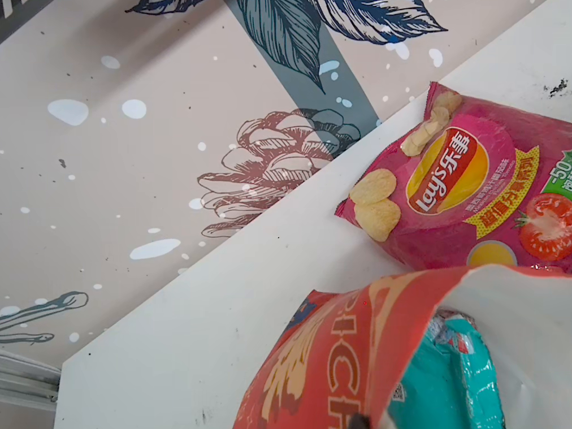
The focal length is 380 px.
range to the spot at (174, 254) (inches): 24.2
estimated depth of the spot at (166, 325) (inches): 22.6
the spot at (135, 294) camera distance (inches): 25.3
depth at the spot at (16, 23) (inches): 10.9
